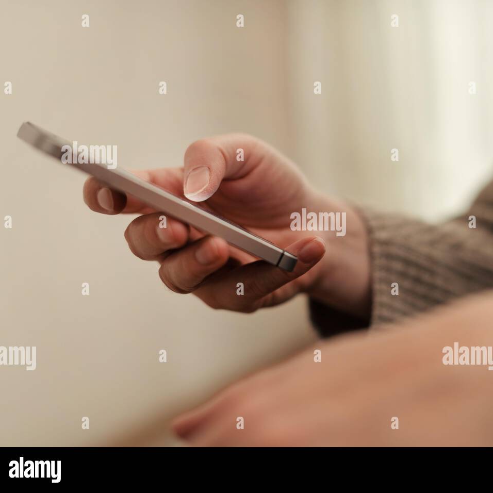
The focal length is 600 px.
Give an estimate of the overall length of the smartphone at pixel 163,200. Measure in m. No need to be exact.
roughly 0.12 meters
